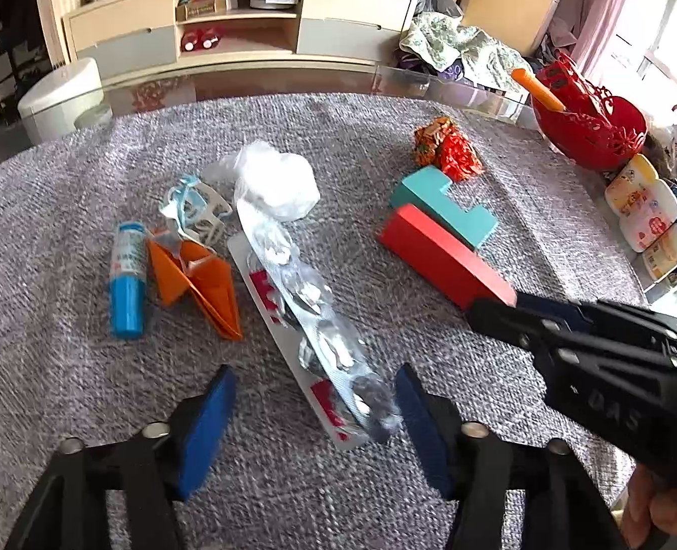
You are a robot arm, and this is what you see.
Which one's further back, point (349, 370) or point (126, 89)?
Point (126, 89)
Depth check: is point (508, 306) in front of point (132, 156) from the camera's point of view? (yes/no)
Yes
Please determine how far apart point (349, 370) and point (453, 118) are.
Around 286 mm
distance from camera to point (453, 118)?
Around 277 mm
